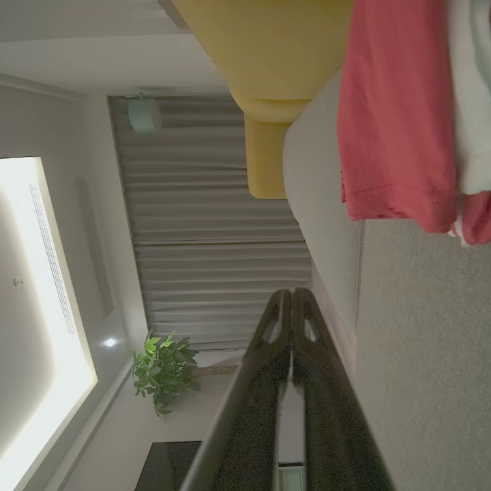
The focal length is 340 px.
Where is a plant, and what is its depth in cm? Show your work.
Location: (166, 363)
Opposite edges: (136, 393), (192, 349)
Size in the image = sqrt((192 - 136)^2 + (393 - 349)^2) = 71 px
Real size: about 76.4 cm
Depth = focal length * real size / size in the image = 340 * 76.4 / 71 = 365.9 cm
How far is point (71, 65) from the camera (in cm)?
205.3
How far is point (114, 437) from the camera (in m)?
3.10
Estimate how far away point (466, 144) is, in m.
0.14
